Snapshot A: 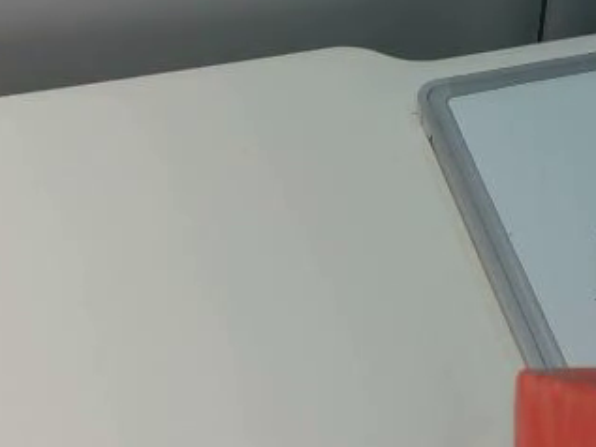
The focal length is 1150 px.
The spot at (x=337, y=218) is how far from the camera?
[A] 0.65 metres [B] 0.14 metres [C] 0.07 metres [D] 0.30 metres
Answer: A
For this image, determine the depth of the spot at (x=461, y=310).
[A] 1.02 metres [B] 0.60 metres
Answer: B
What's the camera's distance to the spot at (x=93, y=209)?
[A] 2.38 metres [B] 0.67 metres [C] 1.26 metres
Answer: B
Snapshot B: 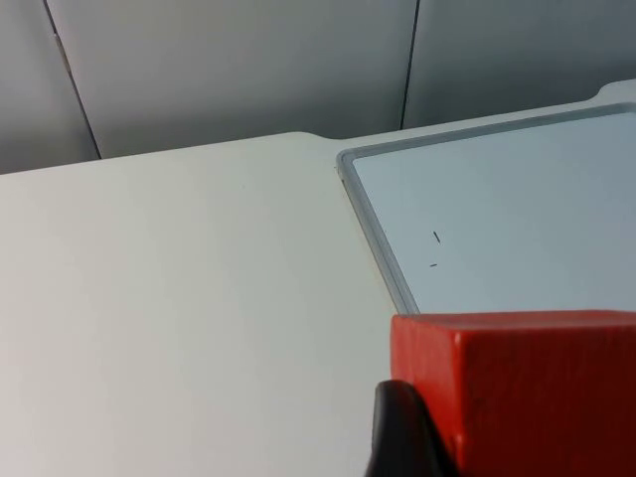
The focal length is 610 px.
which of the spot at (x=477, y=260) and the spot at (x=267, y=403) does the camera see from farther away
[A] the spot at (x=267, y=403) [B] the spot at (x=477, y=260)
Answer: B
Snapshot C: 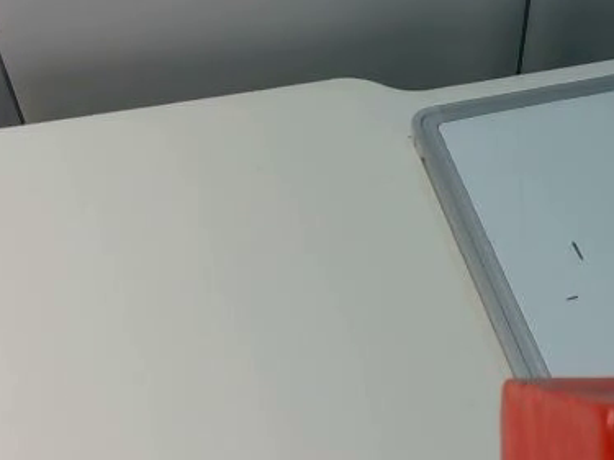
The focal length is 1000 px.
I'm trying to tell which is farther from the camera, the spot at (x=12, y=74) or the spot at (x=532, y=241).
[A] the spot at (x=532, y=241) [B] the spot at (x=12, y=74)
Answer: B
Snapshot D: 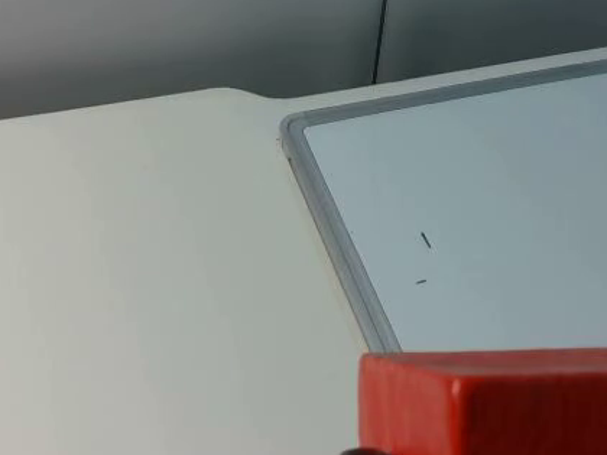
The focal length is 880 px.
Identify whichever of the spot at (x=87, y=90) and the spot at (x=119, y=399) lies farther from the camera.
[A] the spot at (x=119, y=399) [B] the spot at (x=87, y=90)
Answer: B
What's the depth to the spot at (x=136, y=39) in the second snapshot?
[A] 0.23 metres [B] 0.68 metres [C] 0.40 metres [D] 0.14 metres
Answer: B
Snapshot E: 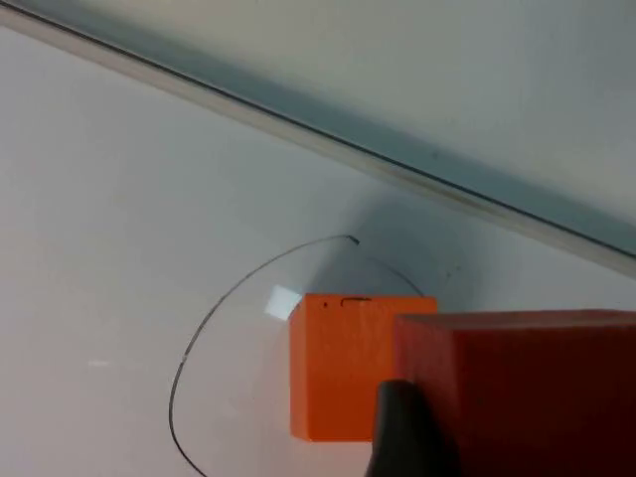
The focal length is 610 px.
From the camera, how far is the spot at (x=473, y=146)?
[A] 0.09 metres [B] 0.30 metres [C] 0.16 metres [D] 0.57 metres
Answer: B
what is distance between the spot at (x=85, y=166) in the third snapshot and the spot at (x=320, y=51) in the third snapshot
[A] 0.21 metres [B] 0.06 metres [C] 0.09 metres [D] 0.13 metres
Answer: A
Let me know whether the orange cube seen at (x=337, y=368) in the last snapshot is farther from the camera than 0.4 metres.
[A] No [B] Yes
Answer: A
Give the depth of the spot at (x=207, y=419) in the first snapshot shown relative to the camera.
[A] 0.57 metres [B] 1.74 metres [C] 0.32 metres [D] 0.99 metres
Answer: A
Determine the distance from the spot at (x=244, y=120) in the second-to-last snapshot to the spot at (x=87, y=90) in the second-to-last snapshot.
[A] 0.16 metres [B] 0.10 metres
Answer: A
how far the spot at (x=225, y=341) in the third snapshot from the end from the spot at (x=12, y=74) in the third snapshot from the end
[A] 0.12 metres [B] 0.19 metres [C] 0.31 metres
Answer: C
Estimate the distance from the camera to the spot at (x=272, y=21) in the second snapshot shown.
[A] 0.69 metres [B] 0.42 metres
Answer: A
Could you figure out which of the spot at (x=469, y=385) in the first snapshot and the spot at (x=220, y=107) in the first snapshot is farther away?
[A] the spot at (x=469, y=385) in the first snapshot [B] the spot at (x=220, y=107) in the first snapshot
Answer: B
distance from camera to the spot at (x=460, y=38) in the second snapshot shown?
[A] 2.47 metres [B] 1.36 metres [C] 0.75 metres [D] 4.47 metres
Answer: C
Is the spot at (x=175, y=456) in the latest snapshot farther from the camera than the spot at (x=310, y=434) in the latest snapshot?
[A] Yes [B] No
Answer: A
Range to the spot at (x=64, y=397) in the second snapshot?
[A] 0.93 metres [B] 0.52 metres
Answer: B
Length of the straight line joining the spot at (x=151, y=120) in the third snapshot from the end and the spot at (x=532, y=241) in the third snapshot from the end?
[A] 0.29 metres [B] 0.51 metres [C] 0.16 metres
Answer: A
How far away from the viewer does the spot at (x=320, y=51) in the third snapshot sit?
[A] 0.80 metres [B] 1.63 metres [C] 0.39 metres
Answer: A
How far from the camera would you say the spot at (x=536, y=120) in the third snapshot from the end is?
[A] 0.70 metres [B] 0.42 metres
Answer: A
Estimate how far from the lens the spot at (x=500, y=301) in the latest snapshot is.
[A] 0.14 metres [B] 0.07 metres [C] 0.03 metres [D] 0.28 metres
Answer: D
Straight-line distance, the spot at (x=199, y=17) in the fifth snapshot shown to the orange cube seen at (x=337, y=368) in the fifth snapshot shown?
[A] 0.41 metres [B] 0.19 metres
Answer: B
